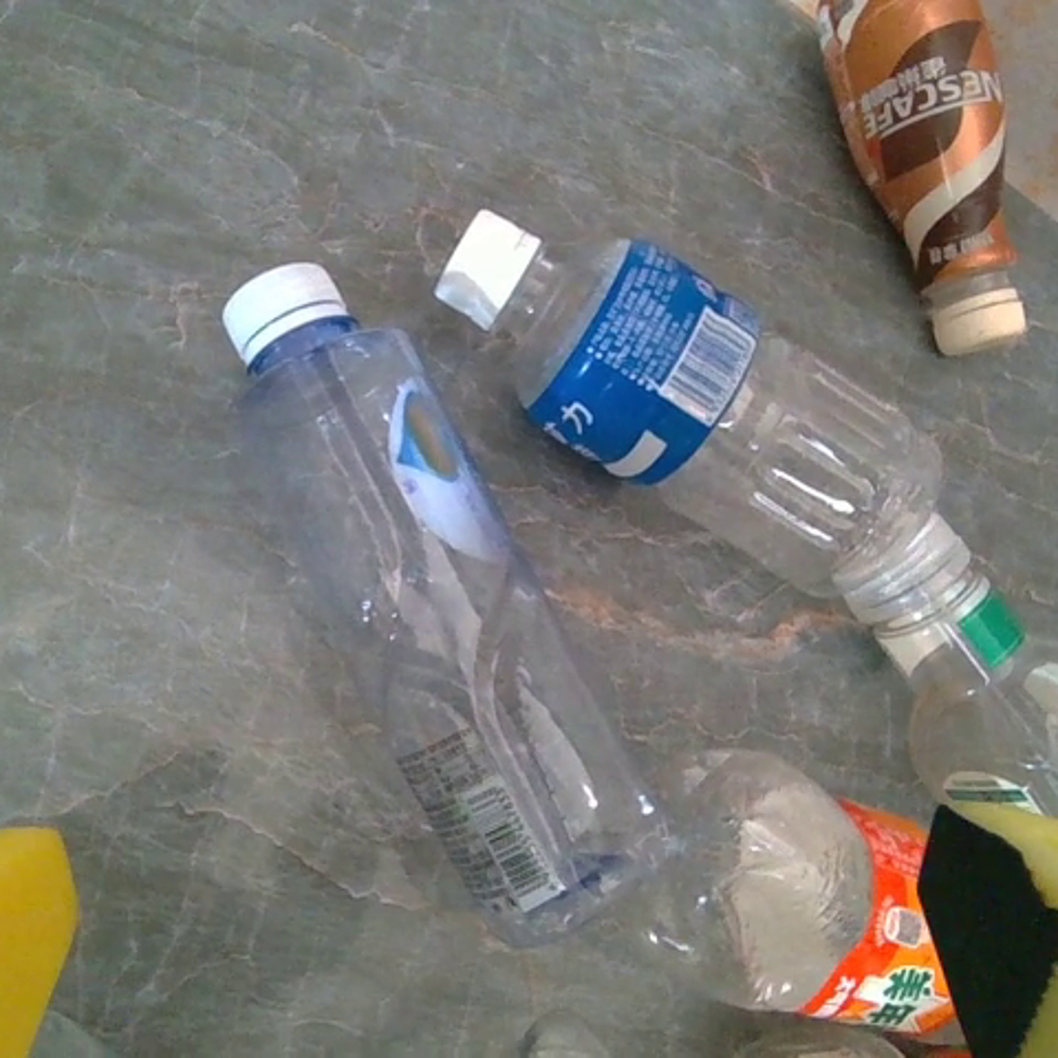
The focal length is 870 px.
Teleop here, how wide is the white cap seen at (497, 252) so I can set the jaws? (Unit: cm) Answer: Around 2.0 centimetres across.
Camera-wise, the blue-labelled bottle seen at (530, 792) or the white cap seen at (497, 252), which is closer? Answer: The blue-labelled bottle is in front.
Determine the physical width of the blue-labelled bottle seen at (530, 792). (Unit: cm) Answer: roughly 5.3 centimetres
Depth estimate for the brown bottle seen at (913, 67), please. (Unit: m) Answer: Approximately 0.336 metres.
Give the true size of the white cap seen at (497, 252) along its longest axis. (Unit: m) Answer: Around 0.030 metres, longest side.
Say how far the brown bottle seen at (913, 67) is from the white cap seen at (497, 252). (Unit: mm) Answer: roughly 213 millimetres
